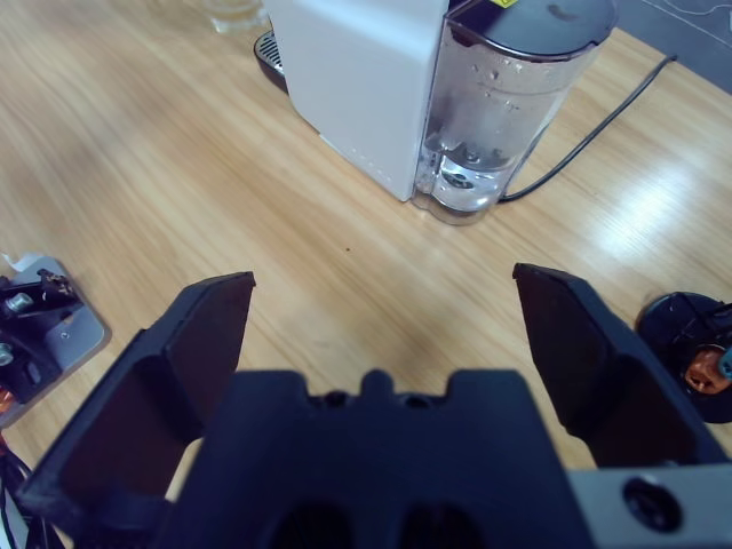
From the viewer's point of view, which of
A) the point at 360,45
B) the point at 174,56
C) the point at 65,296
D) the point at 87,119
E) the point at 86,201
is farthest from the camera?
the point at 174,56

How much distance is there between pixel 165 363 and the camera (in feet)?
0.234

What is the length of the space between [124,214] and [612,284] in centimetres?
46.4

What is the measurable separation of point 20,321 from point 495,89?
370mm

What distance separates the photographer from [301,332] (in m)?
0.287

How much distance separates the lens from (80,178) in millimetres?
340

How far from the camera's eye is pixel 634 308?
0.301 metres

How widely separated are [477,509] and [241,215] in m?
0.335

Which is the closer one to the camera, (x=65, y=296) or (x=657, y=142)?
(x=65, y=296)

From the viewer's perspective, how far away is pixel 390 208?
334 mm

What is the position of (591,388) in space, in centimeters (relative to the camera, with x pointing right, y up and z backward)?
(5.0, -2.2, -7.8)

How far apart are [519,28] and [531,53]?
0.066 ft

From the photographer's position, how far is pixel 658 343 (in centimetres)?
28.1

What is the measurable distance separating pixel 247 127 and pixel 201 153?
0.057 m

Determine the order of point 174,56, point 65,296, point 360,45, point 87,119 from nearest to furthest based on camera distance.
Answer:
point 360,45, point 65,296, point 87,119, point 174,56

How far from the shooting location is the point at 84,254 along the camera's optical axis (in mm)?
309

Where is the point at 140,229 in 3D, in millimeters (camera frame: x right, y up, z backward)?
(-222, 58, -320)

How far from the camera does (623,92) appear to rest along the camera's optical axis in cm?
39.9

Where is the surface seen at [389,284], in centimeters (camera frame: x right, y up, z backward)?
(1.3, 0.6, -30.4)

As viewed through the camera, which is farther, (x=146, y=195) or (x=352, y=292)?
(x=146, y=195)

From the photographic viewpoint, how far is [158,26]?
1.412ft

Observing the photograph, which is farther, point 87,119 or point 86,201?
point 87,119

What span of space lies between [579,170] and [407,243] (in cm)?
20.3
